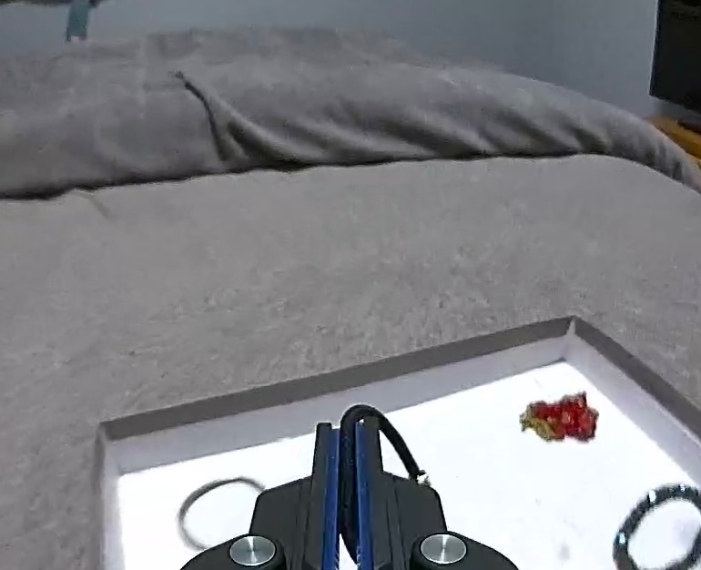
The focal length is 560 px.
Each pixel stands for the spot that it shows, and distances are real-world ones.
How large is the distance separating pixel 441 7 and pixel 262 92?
6.146 ft

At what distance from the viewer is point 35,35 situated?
178.0 cm

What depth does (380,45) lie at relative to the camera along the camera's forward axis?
1225mm

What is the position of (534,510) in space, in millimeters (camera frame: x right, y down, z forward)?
(90, 109, 247)

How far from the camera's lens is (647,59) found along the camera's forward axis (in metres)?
1.666

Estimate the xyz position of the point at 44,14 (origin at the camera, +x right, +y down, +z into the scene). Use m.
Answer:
(-1.179, -1.057, 1.755)

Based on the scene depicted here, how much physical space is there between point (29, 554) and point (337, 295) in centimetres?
28.8

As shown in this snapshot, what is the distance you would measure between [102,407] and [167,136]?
465 mm

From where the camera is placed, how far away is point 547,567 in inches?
8.52

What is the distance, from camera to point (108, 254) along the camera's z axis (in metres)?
0.499

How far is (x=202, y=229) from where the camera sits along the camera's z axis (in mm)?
546

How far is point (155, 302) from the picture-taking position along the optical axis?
16.68 inches

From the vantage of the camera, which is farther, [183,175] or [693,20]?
[693,20]

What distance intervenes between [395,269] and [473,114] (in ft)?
1.299

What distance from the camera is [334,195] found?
630mm

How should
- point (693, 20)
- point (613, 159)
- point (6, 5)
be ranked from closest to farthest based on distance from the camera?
point (613, 159) < point (693, 20) < point (6, 5)

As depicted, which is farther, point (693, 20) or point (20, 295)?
point (693, 20)

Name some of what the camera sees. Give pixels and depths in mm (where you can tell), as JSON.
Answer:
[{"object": "dark bead bracelet", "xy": [665, 535]}, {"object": "black cord bracelet", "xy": [396, 435]}, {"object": "thin ring bracelet", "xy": [214, 508]}, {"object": "red ornament", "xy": [560, 419], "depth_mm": 292}, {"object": "shallow grey tray", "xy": [517, 506], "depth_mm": 250}]
